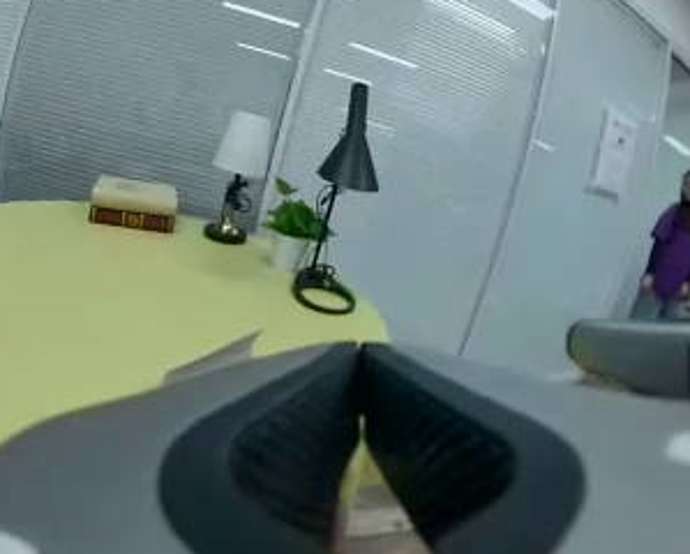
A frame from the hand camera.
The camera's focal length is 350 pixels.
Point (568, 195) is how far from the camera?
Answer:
Close to 63.5in.
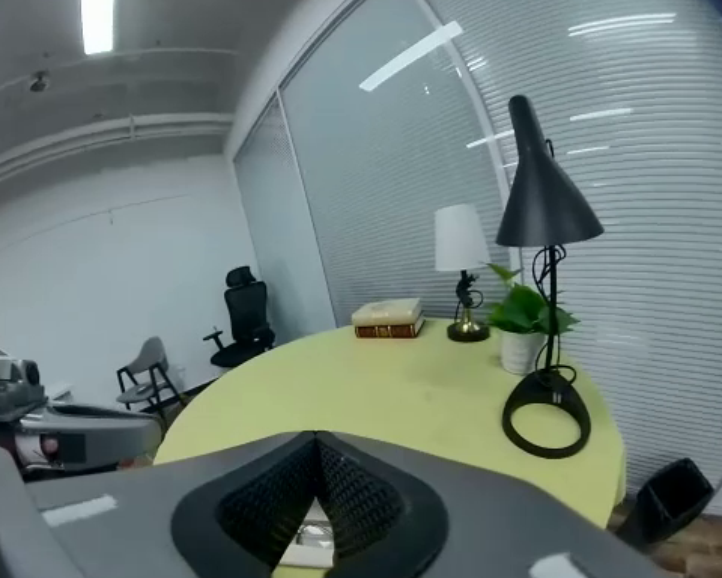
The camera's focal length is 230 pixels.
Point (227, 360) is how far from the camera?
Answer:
Close to 67.0in.
